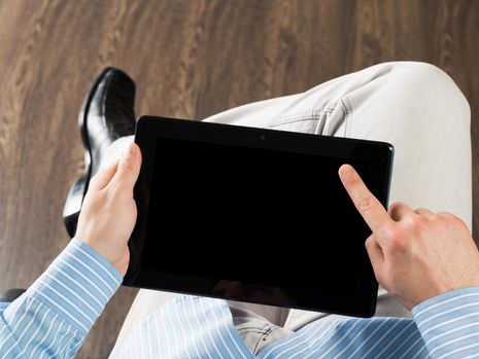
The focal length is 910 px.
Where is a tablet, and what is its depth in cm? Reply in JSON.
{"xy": [253, 215], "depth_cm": 96.5}
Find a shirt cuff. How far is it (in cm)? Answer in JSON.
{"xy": [77, 285], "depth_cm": 91.5}
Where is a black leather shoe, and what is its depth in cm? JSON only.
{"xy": [100, 132], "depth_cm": 140.2}
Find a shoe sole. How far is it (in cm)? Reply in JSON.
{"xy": [77, 186], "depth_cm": 138.9}
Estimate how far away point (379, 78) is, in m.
1.127
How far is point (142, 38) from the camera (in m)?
1.605
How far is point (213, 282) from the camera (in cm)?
96.3
